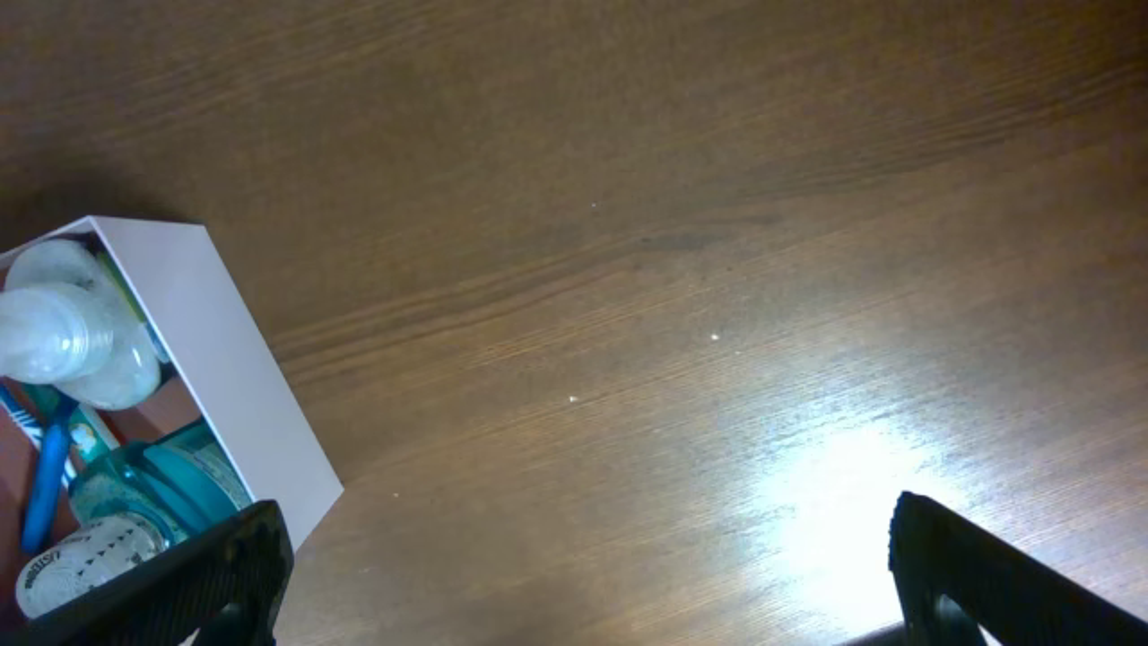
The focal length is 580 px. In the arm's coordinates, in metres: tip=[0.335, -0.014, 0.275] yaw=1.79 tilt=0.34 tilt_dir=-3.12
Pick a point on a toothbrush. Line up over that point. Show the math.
Toothbrush: at (29, 427)
Spot straight below the gripper: (541, 331)
Gap right in the image ~ -0.310 m
Gap up in the image ~ -0.056 m
Image right, in the arm's axes = (cos(yaw), sin(yaw)) = (cos(1.79), sin(1.79)) = (-0.217, 0.976)
Image up, in the arm's axes = (-sin(yaw), cos(yaw)) = (-0.976, -0.217)
Move = gap right * image right + gap up * image up = -0.310 * (-0.217, 0.976) + (-0.056) * (-0.976, -0.217) = (0.122, -0.290) m
Target = tip + move = (0.335, -0.014) + (0.122, -0.290) = (0.457, -0.304) m
Distance to move = sqrt(0.122**2 + (-0.290)**2) = 0.315 m
Lined up before the move (within 0.02 m)? 0.315 >= 0.02, so no
